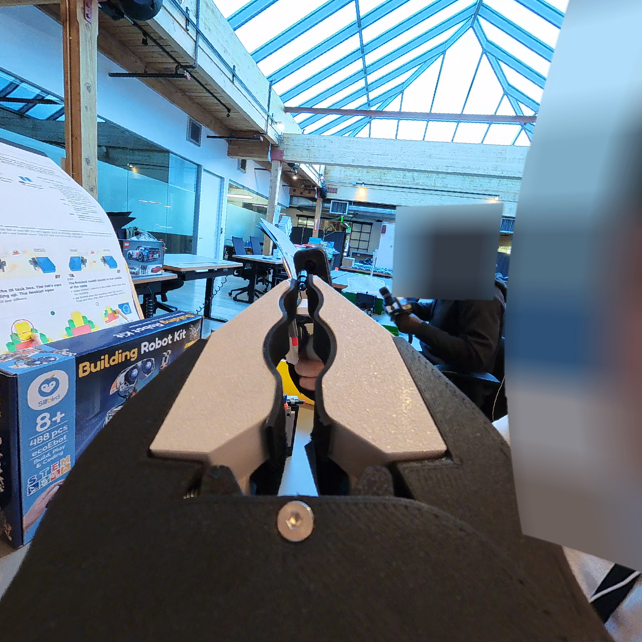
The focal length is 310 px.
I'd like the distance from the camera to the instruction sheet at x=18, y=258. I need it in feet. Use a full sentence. The distance from the camera to the instruction sheet at x=18, y=258 comes out to 1.3 ft.
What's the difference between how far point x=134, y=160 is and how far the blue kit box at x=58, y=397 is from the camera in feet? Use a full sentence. The depth gap between the blue kit box at x=58, y=397 and the farther point x=134, y=160 is 14.1 ft.
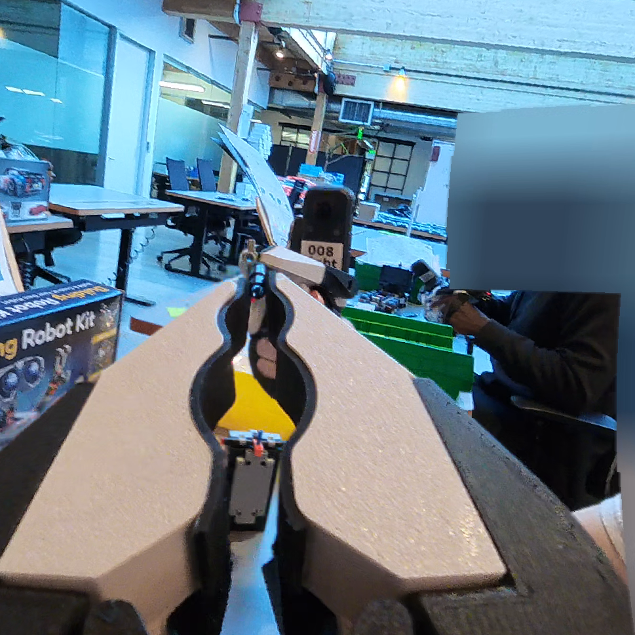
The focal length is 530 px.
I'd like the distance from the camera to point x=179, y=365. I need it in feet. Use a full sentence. The distance from the camera to point x=179, y=365 comes out to 0.3 ft.
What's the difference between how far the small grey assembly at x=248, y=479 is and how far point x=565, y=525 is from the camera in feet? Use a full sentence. The depth gap between point x=565, y=525 and the farther small grey assembly at x=248, y=479 is 1.6 ft.
